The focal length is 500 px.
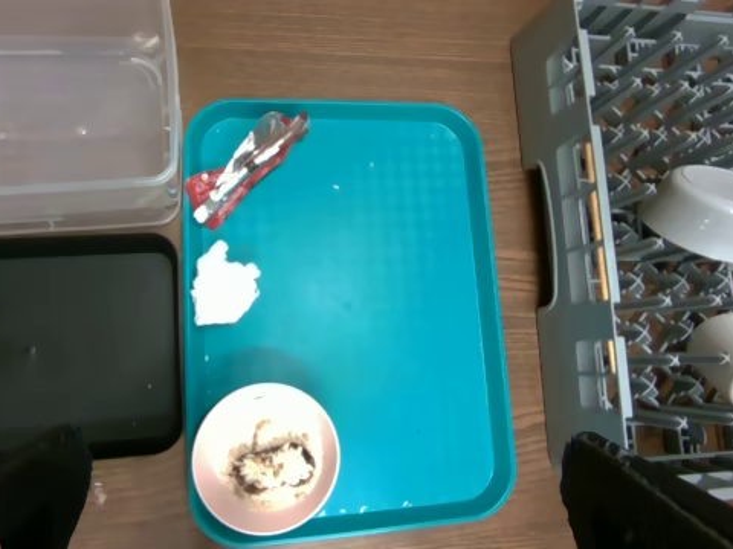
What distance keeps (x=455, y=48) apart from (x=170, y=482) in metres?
0.533

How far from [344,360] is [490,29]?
410mm

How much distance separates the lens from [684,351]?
54.4 centimetres

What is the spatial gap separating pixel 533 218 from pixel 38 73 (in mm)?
519

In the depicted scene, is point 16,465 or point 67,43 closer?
point 16,465

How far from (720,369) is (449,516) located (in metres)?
0.280

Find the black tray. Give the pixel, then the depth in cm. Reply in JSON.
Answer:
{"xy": [6, 351], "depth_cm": 40.5}

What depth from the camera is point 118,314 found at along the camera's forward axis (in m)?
0.431

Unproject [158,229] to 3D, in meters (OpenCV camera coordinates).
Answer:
(-0.195, -0.042, 0.449)

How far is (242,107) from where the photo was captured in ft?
1.572

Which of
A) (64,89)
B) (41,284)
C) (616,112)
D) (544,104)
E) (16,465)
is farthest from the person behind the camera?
(616,112)

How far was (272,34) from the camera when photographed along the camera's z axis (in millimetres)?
514

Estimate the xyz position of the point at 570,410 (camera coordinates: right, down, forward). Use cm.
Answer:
(19.2, 13.0, 48.4)

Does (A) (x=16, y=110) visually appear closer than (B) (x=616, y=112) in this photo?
Yes

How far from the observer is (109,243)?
1.429 feet

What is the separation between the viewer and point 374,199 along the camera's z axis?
507 millimetres

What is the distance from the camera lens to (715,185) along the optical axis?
47.9 cm

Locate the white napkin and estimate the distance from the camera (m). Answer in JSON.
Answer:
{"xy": [225, 285], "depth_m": 0.432}

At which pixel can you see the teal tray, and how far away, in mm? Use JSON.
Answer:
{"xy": [403, 305], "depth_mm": 497}

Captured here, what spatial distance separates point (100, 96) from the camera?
456 millimetres

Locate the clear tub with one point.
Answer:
[6, 105]
